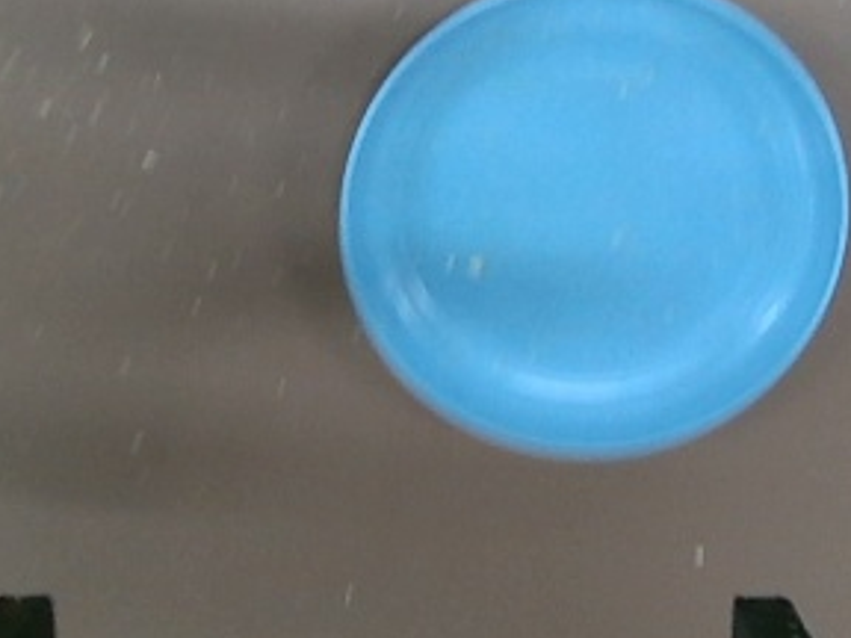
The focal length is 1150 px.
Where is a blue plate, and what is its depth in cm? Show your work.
Location: (595, 181)
Endpoints: (341, 214), (846, 214)
Apparent span = 846 - 341 = 505 px
Physical span ~ 19.8 cm
Depth = focal length * physical span / apparent span = 1150 * 19.8 / 505 = 45.1 cm
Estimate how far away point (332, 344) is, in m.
0.488
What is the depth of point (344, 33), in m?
0.451
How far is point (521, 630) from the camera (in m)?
0.530
